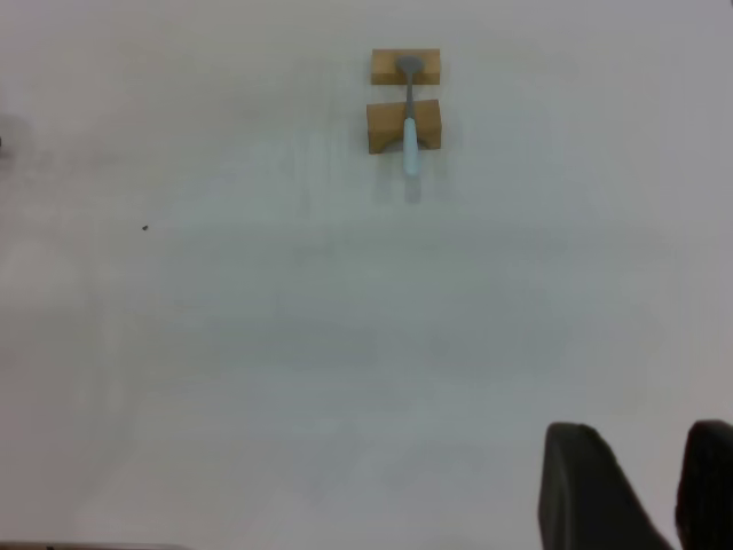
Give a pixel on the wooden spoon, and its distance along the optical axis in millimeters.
I'd need a view that shows the wooden spoon, and this one doesn't.
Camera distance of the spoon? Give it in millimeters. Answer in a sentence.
The distance between the camera and the spoon comes out to 559 millimetres.
